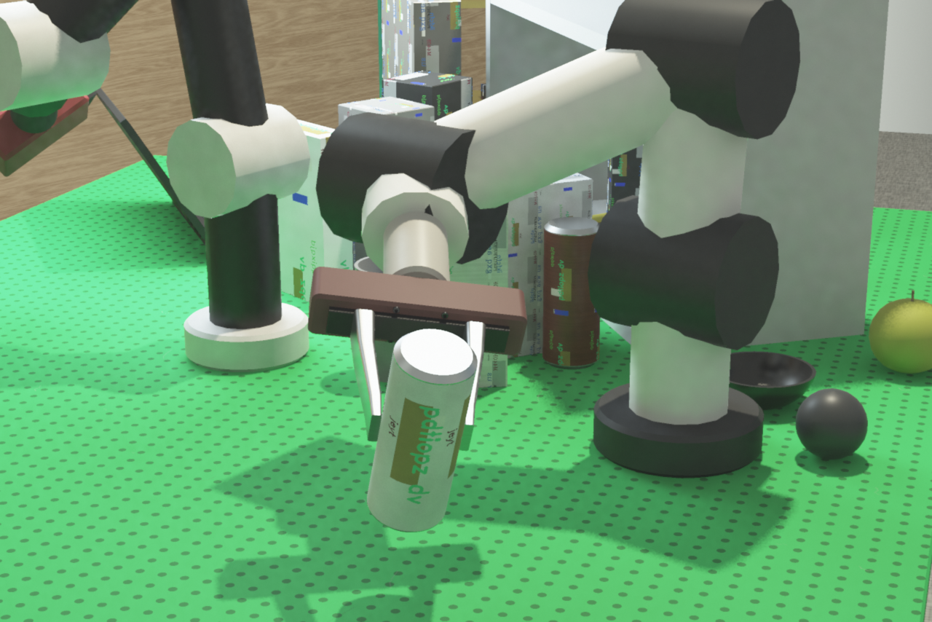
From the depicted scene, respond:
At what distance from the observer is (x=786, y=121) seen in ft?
4.998

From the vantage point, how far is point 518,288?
60.33 inches

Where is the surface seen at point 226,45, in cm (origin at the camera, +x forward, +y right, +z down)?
(146.0, -21.3, -23.6)

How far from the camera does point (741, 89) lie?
1.200 m

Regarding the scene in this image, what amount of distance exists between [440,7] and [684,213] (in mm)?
682

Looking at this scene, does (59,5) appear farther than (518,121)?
Yes

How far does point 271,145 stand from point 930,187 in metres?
4.087

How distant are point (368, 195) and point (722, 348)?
303 mm

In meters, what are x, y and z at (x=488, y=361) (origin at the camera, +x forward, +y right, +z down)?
(1.468, 0.020, 0.045)

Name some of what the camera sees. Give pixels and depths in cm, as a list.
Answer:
- bowl [770, 375]: 146.8 cm
- ball [831, 424]: 128.7 cm

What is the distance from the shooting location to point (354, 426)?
4.557ft

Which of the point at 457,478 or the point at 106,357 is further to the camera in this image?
the point at 106,357

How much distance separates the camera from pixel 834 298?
62.75 inches

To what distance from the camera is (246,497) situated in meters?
1.251

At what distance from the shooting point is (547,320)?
1.515 meters

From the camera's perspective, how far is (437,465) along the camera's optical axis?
1042 millimetres

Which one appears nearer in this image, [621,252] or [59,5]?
[621,252]

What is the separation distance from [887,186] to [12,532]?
4.398 meters
